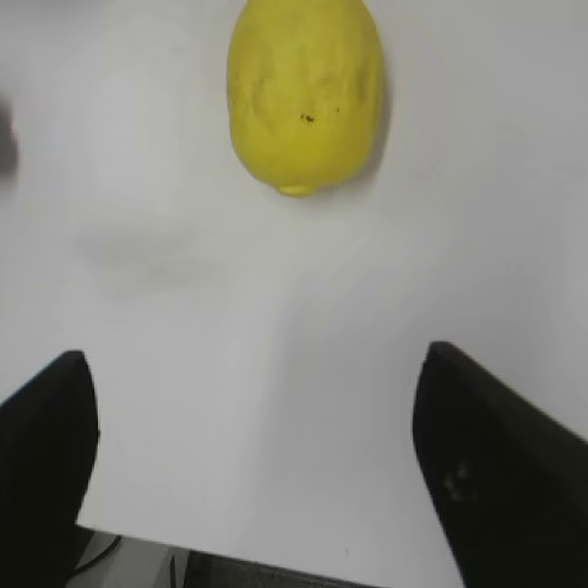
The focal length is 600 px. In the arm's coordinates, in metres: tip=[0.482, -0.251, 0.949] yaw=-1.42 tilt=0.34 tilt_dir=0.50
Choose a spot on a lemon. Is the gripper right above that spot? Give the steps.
Lemon: pixel (305, 88)
Going straight down, the gripper lands at: (294, 284)
Offset right in the image ≈ 0.006 m
Offset up in the image ≈ 0.081 m
Image right, in the arm's axes = (cos(yaw), sin(yaw)) = (cos(-1.42), sin(-1.42)) = (0.150, -0.989)
Image up, in the arm's axes = (-sin(yaw), cos(yaw)) = (0.989, 0.150)
Move = offset right × image right + offset up × image up = 0.006 × (0.150, -0.989) + 0.081 × (0.989, 0.150) = (0.081, 0.006) m
New position = tip + move = (0.482, -0.251) + (0.081, 0.006) = (0.563, -0.245) m
Distance to move = √(0.081² + 0.006²) = 0.081 m
Lined up (within 0.02 m)? 0.081 ≥ 0.02, so no
